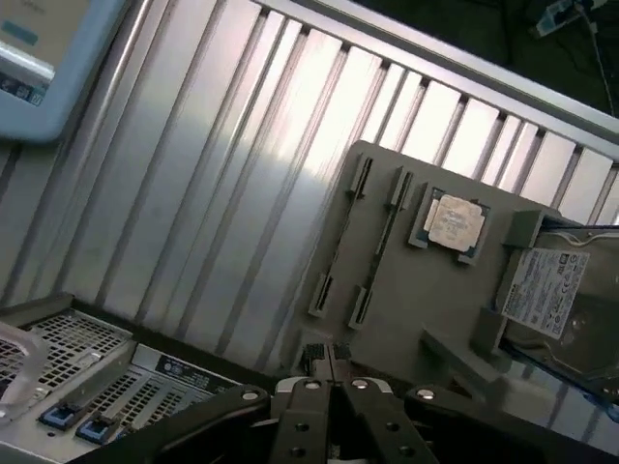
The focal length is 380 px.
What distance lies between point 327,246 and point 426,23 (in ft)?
3.660

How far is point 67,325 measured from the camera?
31.0cm

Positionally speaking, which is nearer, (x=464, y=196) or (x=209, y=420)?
(x=209, y=420)

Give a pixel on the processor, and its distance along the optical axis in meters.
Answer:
[455, 222], 0.331 meters

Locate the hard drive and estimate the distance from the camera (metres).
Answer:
(546,290), 0.279 metres

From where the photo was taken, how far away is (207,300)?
0.342m

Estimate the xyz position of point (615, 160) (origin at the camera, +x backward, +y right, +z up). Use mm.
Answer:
(-355, 290, 72)

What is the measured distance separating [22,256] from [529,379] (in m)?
0.481

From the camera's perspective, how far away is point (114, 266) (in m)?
0.339

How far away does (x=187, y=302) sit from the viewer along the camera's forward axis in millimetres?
342

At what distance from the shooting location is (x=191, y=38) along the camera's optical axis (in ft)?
1.116

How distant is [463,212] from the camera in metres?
0.331

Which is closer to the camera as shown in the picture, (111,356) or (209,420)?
(209,420)

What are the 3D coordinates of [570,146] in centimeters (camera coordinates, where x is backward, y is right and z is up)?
(-35.3, 24.5, 8.5)

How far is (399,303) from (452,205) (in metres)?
0.098

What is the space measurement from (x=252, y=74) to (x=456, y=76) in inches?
7.30

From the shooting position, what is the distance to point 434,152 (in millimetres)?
349

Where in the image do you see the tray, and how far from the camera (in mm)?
[406,319], 342 mm

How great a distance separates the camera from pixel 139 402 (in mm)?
277

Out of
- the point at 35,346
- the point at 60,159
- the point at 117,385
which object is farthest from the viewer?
the point at 60,159
